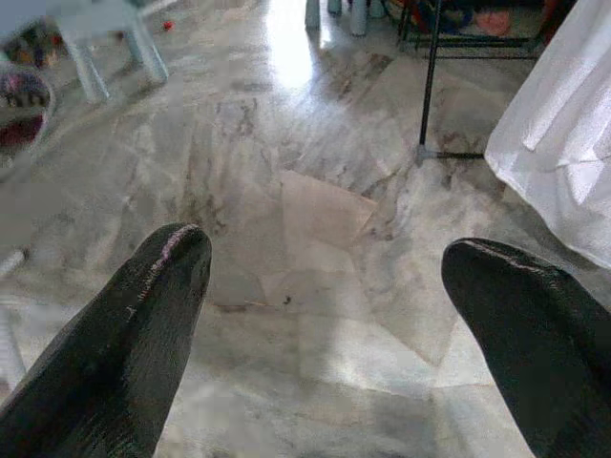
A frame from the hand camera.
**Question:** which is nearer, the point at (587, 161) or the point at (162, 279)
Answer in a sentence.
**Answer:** Out of the point at (587, 161) and the point at (162, 279), closest to the camera is the point at (162, 279).

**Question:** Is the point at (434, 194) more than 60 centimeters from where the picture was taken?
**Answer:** Yes.

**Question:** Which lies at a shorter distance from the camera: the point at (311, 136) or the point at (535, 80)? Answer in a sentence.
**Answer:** Checking the point at (311, 136) against the point at (535, 80), the one with less depth is the point at (535, 80).

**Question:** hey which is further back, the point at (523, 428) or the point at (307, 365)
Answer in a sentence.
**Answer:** Of the point at (523, 428) and the point at (307, 365), the camera is farther from the point at (307, 365).

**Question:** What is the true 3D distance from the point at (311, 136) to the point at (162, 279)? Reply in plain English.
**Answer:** Straight-line distance, the point at (311, 136) to the point at (162, 279): 130.4 centimeters.

